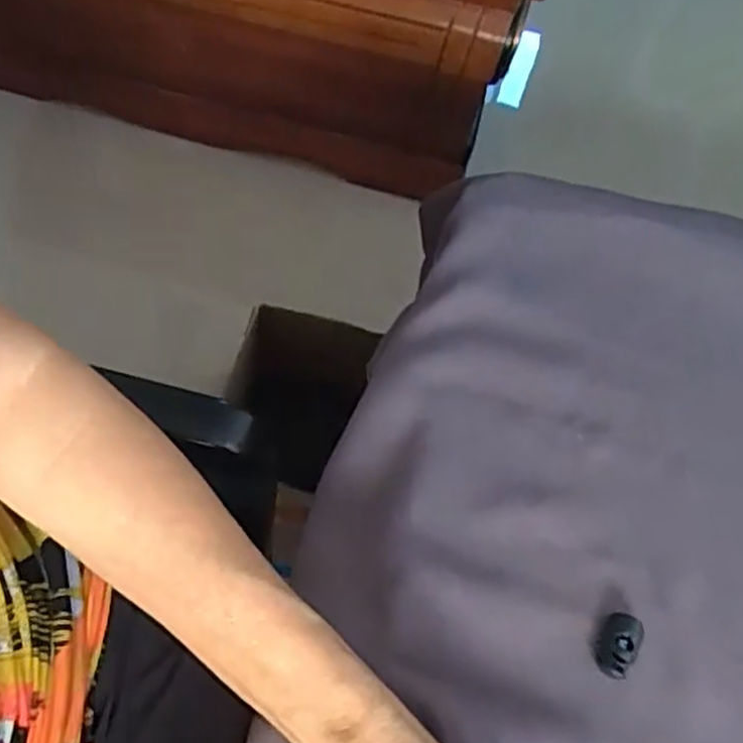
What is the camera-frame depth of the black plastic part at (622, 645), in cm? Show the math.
Edges: (618, 610), (618, 679)
Physical size across the view ≈ 3.1 cm
Size in the image = 679 - 610 = 69 px
Focal length ≈ 730 px
Depth = focal length × physical size / size in the image = 730 × 3.1 / 69 = 32.8 cm
